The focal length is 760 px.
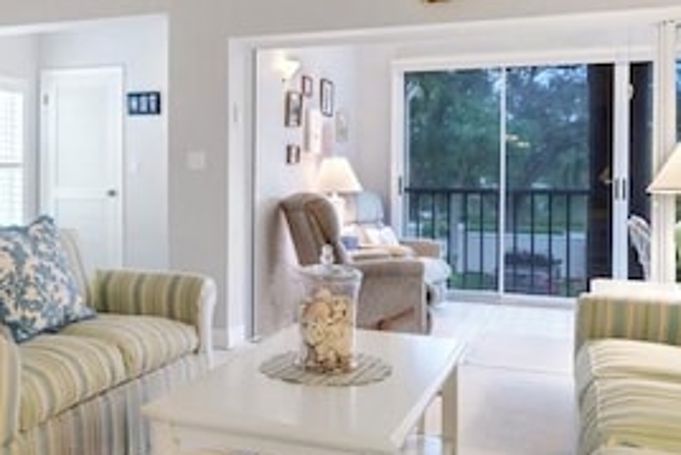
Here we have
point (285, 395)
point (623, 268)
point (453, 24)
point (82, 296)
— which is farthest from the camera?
point (623, 268)

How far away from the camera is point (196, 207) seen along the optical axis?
15.2 ft

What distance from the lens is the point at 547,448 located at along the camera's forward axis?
10.2ft

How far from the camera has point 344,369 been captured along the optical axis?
225cm

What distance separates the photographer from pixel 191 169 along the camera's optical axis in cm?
464

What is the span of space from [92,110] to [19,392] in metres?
4.77

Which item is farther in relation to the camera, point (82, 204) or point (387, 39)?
point (82, 204)

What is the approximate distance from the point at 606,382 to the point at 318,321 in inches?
31.6

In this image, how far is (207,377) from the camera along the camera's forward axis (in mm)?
2168

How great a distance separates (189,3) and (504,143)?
323 centimetres

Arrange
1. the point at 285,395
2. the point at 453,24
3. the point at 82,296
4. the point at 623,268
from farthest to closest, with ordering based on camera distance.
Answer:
the point at 623,268 > the point at 453,24 > the point at 82,296 > the point at 285,395

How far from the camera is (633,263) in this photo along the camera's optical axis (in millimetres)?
6249

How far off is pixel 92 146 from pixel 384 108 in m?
2.65

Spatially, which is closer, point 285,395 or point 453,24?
point 285,395

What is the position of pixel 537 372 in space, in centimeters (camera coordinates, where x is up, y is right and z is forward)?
(-80, 106, 434)

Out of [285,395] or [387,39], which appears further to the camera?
[387,39]

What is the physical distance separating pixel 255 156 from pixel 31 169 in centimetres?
272

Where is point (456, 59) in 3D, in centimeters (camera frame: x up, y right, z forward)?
(144, 96, 663)

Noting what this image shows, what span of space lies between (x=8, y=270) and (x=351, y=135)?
4798mm

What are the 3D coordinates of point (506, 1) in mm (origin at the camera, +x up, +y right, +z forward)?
(1172, 840, 4015)

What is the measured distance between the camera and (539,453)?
305 centimetres

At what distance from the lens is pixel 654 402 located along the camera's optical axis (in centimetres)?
196

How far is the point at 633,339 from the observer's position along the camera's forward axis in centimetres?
280
